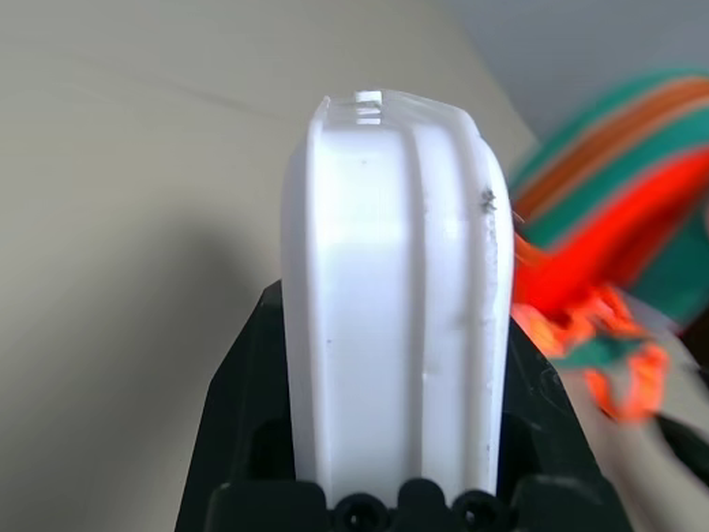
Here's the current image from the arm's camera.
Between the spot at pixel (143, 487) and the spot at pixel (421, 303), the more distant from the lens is the spot at pixel (143, 487).
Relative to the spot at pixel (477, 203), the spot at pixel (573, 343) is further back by 33 centimeters.
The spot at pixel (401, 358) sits 7 centimeters from the camera.
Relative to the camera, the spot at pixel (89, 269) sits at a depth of 28 centimeters.
